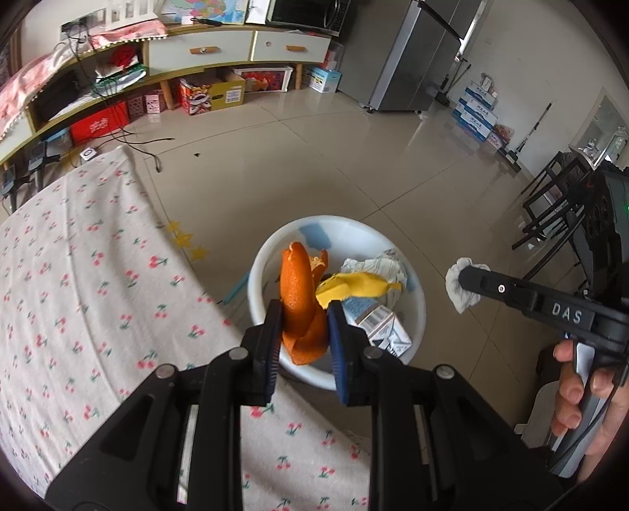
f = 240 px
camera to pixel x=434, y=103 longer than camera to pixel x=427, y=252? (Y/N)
Y
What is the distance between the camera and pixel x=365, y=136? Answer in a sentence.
It's 1.068 metres away.
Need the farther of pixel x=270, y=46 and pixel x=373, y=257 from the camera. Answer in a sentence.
Pixel x=270, y=46 sits farther back.
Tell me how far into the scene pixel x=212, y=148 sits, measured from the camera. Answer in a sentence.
Pixel x=212, y=148 sits about 0.761 metres away.
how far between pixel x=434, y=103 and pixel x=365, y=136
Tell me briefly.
Just about 1.973 metres.
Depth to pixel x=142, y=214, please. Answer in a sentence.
The depth is 0.210 metres.
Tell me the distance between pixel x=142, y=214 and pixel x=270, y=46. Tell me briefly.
Roughly 1.128 metres in a straight line.
